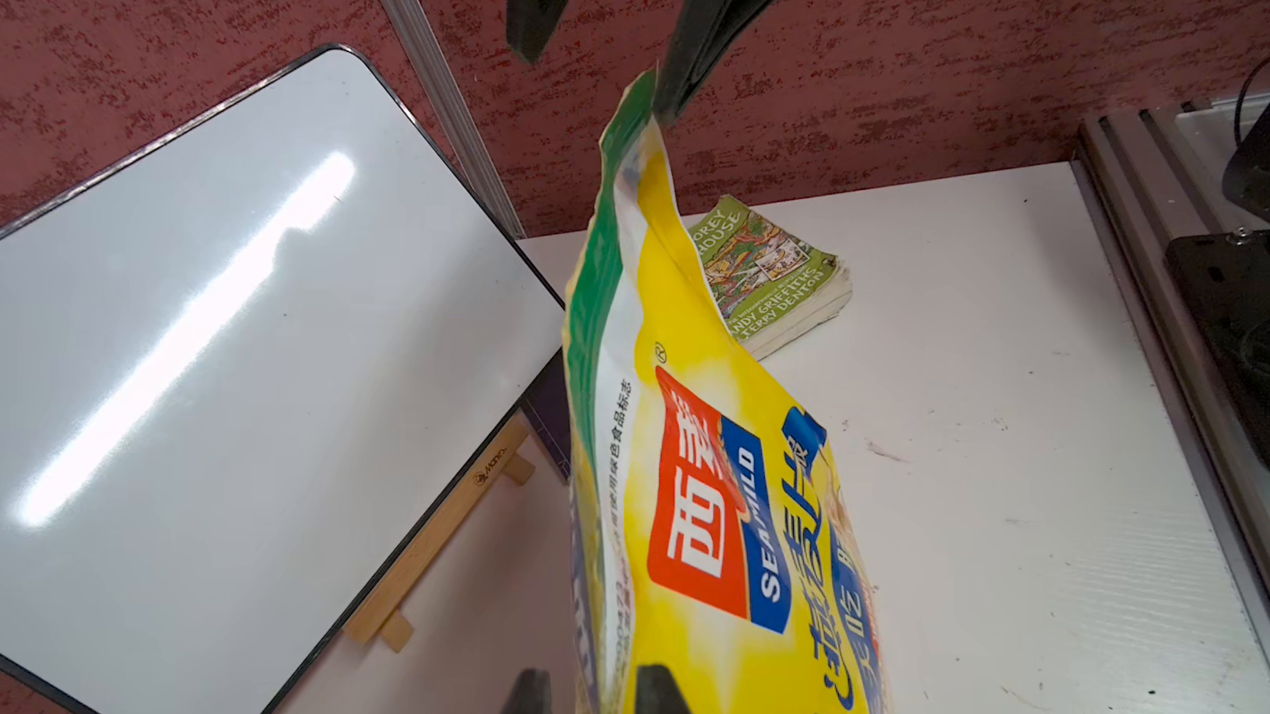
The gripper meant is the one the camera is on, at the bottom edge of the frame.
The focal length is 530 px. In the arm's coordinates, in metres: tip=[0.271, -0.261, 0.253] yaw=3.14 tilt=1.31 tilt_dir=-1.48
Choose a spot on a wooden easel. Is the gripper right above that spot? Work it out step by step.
Wooden easel: at (378, 617)
Spot straight below the gripper: (595, 690)
Offset right in the image ~ -0.230 m
Offset up in the image ~ 0.140 m
Image right, in the arm's axes = (cos(yaw), sin(yaw)) = (cos(3.14), sin(3.14)) = (-1.000, 0.002)
Image up, in the arm's axes = (-sin(yaw), cos(yaw)) = (-0.002, -1.000)
Move = offset right * image right + offset up * image up = -0.230 * (-1.000, 0.002) + 0.140 * (-0.002, -1.000) = (0.230, -0.140) m
Goal = tip + move = (0.271, -0.261) + (0.230, -0.140) = (0.501, -0.401) m
Distance to move = sqrt(0.230**2 + (-0.140)**2) = 0.269 m
Lined up (within 0.02 m)? 0.269 >= 0.02, so no
